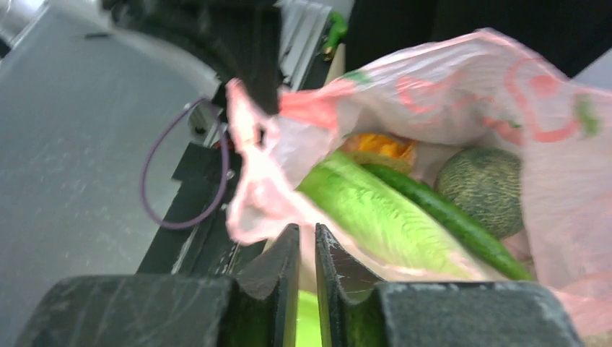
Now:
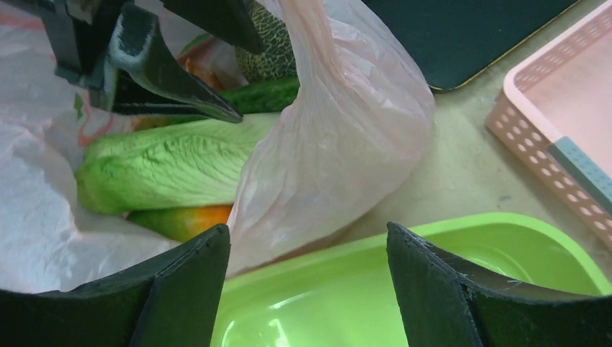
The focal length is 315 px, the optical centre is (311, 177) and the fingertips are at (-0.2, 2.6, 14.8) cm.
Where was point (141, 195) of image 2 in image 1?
[333, 209]
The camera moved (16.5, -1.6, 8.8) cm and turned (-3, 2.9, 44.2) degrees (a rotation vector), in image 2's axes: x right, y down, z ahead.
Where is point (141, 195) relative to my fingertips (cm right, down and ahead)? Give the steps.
Match in image 1: (333, 209)
Lens distortion: small
Corrected for the turn = (333, 209) rotated by (3, -2.9, -44.2) degrees = (328, 176)
Disparity in x = 328 - 141 = 187 px
Pixels from centre = 328 - 311 = 17 px
Depth = (focal length · move right - pixels from centre · move ahead) / disparity = (315 · 16.5 - 17 · 8.8) / 187 = (5197.5 - 149.6) / 187 = 5047.9 / 187 = 27.0 cm
Right of the camera = (x - centre x) · depth / focal length = (141 - 311) · 27.0 / 315 = -14.6 cm
Down from the camera = (y - centre y) · depth / focal length = (195 - 177) · 27.0 / 315 = 1.5 cm
Offset = (right, down, depth) - fingertips = (-14.6, 1.5, 27.0) - (-0.2, 2.6, 14.8) = (-14.4, -1.1, 12.2) cm
Would closing now pinch that exact spot? no
